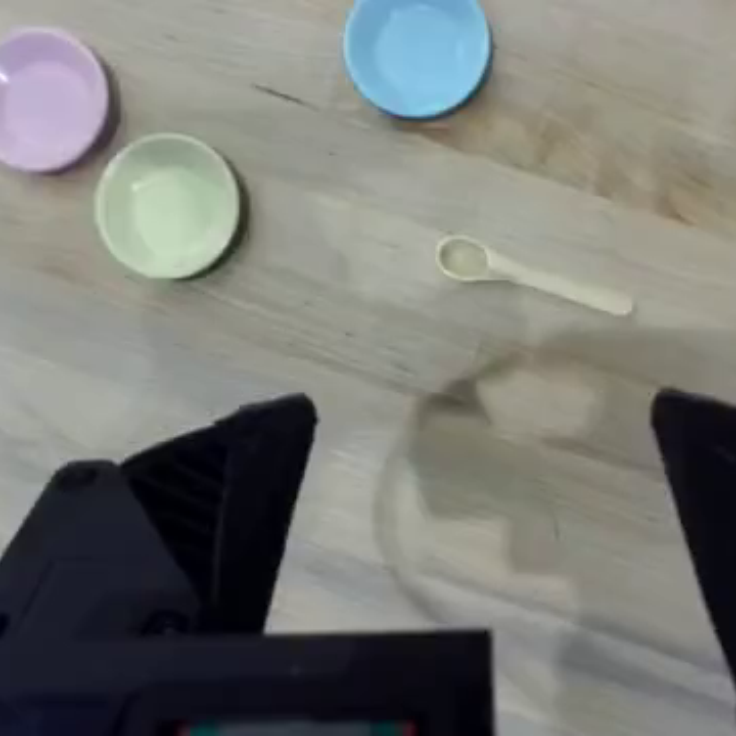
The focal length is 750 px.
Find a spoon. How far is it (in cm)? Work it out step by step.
Pixel: (528, 277)
Edge pixels: (437, 252), (633, 301)
Size in pixels = √((633 - 437)² + (301 - 252)²) = 202 px
Physical size ≈ 11.0 cm
Depth = focal length × physical size / size in pixels = 750 × 11.0 / 202 = 40.8 cm
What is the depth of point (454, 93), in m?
0.402
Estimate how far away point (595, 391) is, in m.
0.408
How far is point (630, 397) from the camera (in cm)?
40.7
